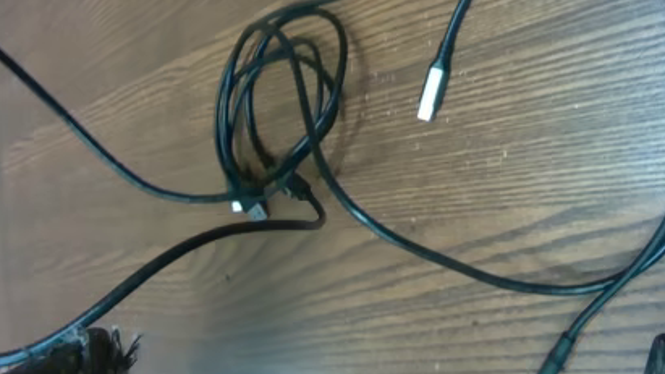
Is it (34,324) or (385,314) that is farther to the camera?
(34,324)

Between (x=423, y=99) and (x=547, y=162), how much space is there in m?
0.076

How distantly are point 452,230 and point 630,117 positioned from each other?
10.8 centimetres

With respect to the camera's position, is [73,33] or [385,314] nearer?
[385,314]

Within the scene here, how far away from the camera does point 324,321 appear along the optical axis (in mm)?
356

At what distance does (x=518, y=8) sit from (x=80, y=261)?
0.567 meters

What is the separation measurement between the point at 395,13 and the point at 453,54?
4.8 cm

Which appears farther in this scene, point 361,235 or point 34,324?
point 34,324

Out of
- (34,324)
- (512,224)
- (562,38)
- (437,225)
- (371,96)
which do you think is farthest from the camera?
(34,324)

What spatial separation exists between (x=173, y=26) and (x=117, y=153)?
15.6 centimetres

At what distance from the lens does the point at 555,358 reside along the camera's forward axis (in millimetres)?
240

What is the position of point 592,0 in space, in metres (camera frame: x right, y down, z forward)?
(0.118, -0.085, 0.223)

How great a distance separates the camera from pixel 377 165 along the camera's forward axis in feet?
1.040

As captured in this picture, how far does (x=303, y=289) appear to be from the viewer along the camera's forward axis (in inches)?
14.56

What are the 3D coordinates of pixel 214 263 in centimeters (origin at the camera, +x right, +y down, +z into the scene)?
(-9.4, 6.1, 44.3)

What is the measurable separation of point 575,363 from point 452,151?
12.1 cm

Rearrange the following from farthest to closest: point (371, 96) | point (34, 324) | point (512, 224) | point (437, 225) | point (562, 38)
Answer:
point (34, 324), point (371, 96), point (437, 225), point (512, 224), point (562, 38)

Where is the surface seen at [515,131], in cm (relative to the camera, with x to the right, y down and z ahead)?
(9.2, -2.8, 25.3)

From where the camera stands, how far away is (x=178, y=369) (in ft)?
1.616

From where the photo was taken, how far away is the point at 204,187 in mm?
448

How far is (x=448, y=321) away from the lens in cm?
28.7

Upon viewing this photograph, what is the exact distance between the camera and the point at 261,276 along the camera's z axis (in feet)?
1.316

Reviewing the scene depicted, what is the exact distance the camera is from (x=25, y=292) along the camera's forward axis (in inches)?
30.33
